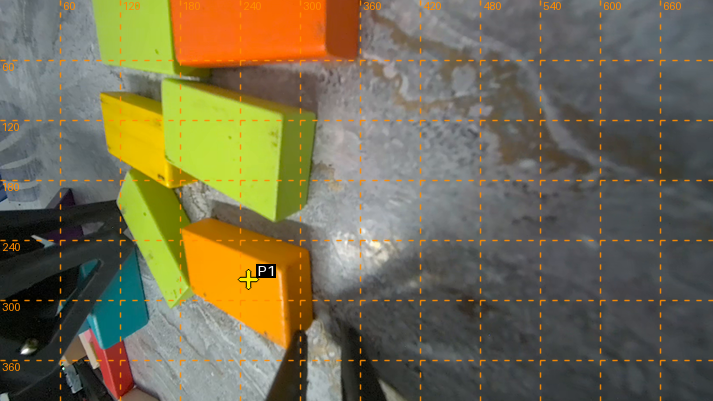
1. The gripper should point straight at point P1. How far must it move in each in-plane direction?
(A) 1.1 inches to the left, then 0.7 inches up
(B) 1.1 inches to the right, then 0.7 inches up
(A)
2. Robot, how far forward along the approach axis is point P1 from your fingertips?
0.3 inches
